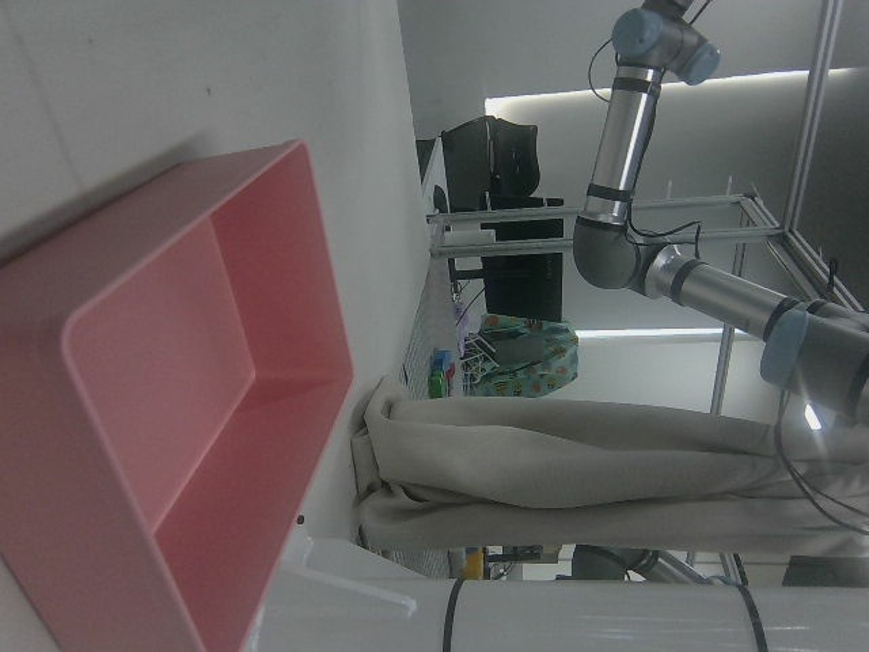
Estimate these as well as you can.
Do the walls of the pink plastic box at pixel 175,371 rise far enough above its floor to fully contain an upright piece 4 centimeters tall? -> Yes
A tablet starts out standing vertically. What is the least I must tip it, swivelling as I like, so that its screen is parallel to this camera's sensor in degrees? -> 9 deg
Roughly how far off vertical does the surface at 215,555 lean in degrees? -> 1 deg
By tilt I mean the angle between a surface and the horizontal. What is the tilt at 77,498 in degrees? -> 87 deg
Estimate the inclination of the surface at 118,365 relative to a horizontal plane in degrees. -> 1 deg
